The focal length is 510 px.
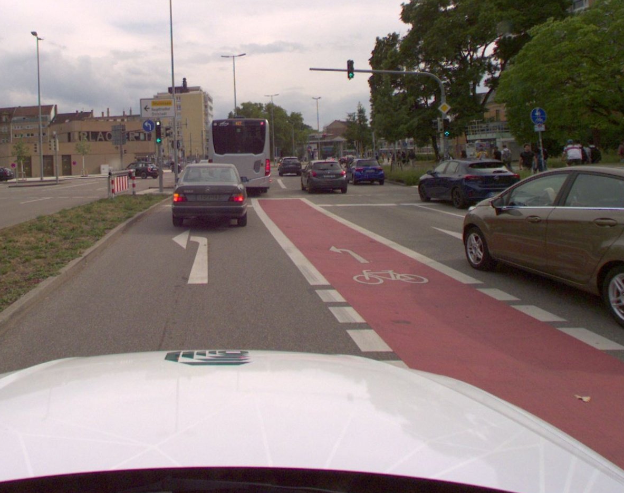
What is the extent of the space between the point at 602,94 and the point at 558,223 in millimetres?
21052

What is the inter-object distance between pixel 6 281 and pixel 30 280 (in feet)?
0.96

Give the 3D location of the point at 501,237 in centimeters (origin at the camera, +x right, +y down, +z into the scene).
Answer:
(224, -16, 708)

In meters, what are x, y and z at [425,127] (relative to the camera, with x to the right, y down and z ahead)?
(11.37, -12.35, 56.00)

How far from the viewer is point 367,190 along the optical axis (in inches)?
986

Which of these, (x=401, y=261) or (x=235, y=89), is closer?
(x=401, y=261)

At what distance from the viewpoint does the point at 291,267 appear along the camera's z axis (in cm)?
735

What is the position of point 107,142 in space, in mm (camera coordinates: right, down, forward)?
(-29132, -14193, 67538)

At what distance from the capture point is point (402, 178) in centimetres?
2951

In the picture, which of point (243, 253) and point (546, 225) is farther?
point (243, 253)

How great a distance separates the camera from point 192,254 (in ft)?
26.5

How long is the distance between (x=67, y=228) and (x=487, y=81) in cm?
6147

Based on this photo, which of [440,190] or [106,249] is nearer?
[106,249]

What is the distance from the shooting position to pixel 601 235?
18.0ft

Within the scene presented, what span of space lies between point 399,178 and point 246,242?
879 inches

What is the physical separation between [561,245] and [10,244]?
745 cm

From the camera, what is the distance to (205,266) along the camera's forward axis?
7238 mm

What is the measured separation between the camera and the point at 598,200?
6.05 m

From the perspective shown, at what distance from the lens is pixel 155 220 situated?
1222 centimetres

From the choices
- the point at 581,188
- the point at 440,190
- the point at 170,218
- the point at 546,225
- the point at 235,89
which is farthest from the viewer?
the point at 235,89

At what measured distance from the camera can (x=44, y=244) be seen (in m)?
7.95

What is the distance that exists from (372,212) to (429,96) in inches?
1750

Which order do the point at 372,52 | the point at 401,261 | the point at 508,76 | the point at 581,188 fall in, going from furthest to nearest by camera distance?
the point at 372,52, the point at 508,76, the point at 401,261, the point at 581,188
